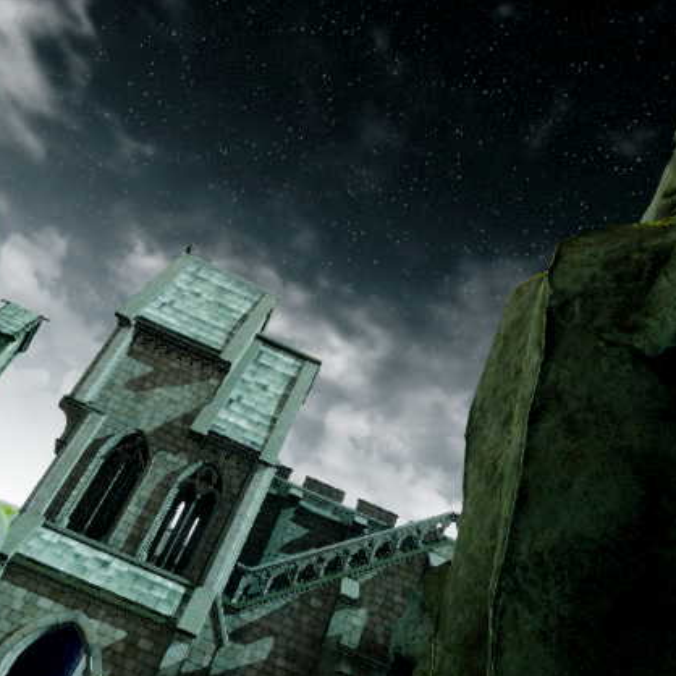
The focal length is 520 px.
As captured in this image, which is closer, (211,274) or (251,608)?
(251,608)

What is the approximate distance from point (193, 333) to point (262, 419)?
4924mm

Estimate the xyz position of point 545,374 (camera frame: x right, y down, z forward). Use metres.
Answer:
(1.61, 0.29, 3.97)

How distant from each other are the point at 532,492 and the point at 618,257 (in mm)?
1949

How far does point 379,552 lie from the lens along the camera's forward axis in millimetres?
24066

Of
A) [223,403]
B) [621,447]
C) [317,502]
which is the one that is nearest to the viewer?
[621,447]

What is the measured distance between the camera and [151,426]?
21429mm

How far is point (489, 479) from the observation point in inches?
208

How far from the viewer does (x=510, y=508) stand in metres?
3.61

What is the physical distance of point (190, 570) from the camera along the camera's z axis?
1930cm

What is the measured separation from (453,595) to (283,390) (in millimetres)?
20108

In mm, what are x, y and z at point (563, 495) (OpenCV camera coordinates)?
(1505, 1052, 3397)

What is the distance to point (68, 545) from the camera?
61.3 ft

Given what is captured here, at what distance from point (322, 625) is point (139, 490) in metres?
8.85

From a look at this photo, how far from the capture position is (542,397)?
389 centimetres

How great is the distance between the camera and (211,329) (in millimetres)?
23975

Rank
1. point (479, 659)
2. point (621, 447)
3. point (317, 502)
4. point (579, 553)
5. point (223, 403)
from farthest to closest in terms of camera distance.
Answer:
1. point (317, 502)
2. point (223, 403)
3. point (479, 659)
4. point (621, 447)
5. point (579, 553)

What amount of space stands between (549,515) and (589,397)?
2.92 feet

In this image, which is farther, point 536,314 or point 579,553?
point 536,314

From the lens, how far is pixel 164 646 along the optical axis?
1759 cm

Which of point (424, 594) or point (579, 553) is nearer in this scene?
point (579, 553)

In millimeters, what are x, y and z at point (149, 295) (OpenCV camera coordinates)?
(-8628, -1944, 24011)

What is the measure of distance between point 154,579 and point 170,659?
2.71 meters
